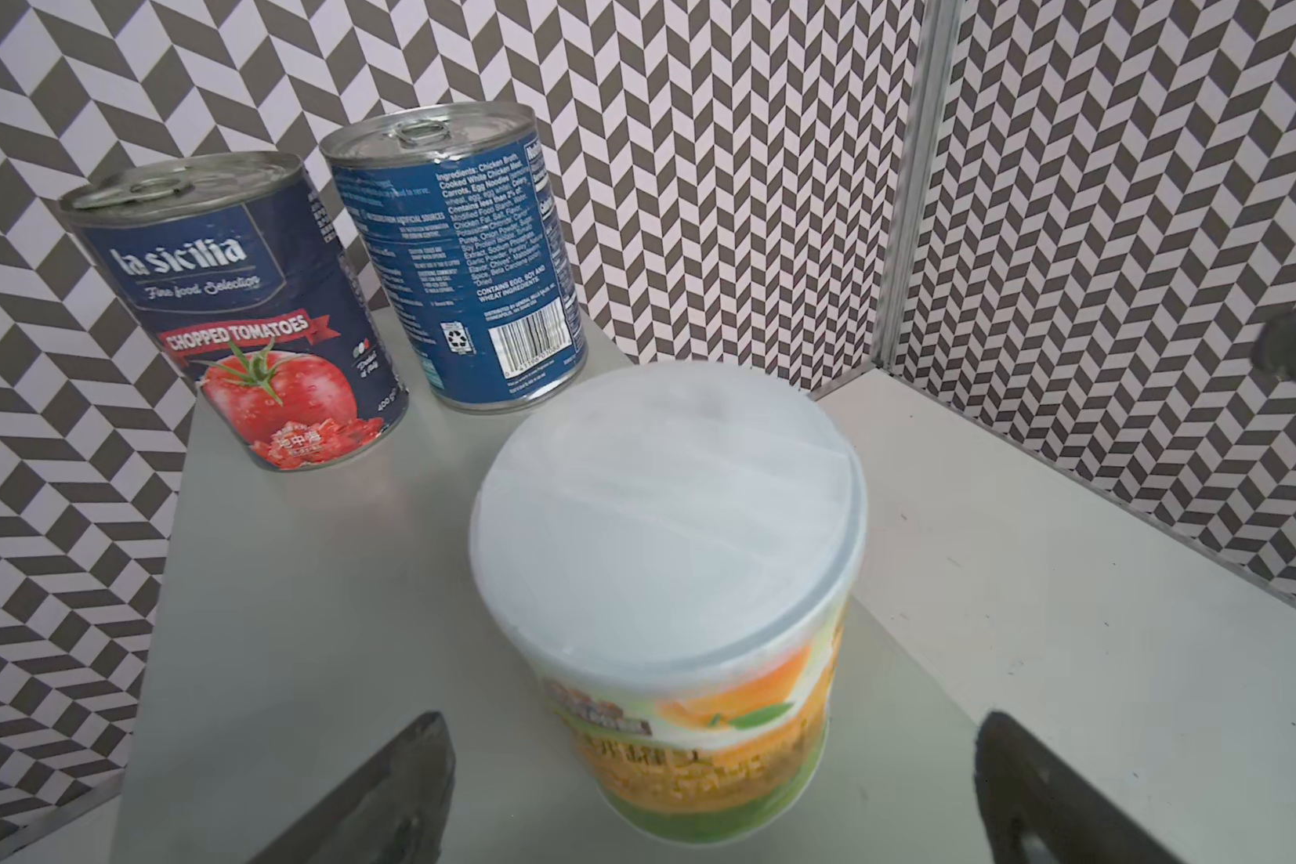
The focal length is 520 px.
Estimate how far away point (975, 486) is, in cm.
70.4
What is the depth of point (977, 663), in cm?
52.8
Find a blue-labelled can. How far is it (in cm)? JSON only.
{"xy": [443, 184], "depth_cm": 19.9}
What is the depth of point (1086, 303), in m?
0.669
